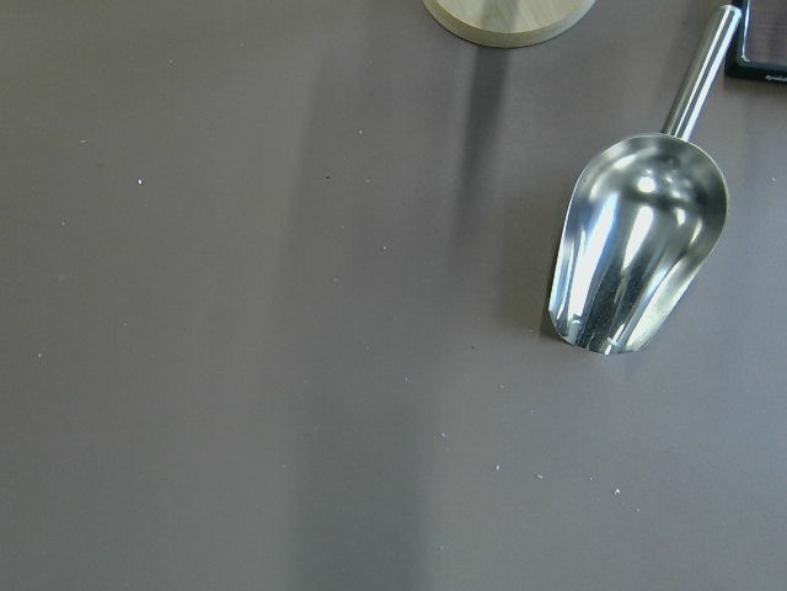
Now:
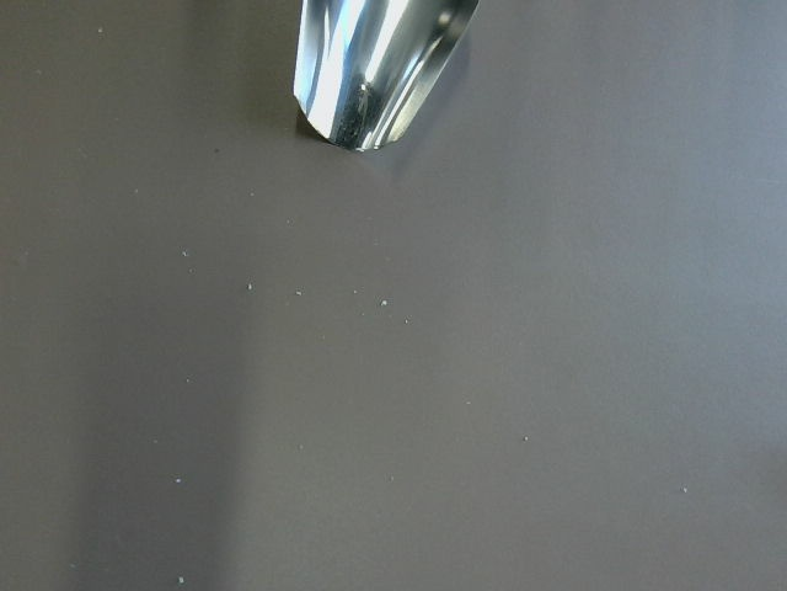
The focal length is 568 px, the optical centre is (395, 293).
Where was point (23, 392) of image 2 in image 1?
[307, 543]
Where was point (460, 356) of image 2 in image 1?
[690, 548]
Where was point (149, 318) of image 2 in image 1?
[411, 488]
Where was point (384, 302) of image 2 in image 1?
[617, 490]
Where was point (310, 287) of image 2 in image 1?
[550, 471]
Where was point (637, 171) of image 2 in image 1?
out of view
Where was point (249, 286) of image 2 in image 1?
[496, 466]
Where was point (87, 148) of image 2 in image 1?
[370, 341]
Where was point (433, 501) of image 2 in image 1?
out of view
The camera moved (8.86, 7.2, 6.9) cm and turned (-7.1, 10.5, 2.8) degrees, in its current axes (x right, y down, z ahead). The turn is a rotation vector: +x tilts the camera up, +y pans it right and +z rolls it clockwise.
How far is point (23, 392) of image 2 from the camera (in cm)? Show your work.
Match in image 1: (307, 543)
Lens distortion: small
Without the rotation = (307, 543) rotated by (7.1, -10.5, -2.8) degrees = (214, 478)
Parallax in x = 214 - 23 = 191 px
Pixels from centre = 214 - 395 = -181 px
Depth = (focal length * move right - pixels from centre * move ahead) / parallax = (568 * 8.86 - (-181) * 6.9) / 191 = (5032.48 - (-1248.9)) / 191 = 6281.38 / 191 = 32.9 cm
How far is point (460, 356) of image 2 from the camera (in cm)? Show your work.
Match in image 1: (690, 548)
Lens distortion: small
Without the rotation = (690, 548) rotated by (7.1, -10.5, -2.8) degrees = (568, 442)
Parallax in x = 568 - 460 = 108 px
Pixels from centre = 568 - 395 = 173 px
Depth = (focal length * move right - pixels from centre * move ahead) / parallax = (568 * 8.86 - 173 * 6.9) / 108 = (5032.48 - 1193.7) / 108 = 3838.78 / 108 = 35.5 cm
